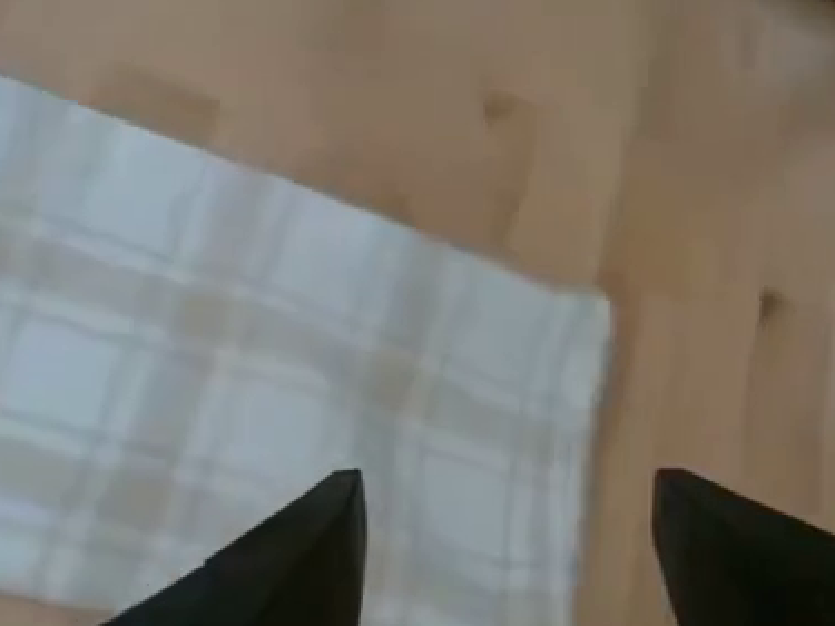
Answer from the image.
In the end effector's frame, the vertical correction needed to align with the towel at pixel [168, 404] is 4.1 cm down.
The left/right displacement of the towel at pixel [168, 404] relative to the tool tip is 11.2 cm left.
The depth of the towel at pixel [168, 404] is 26.7 cm.
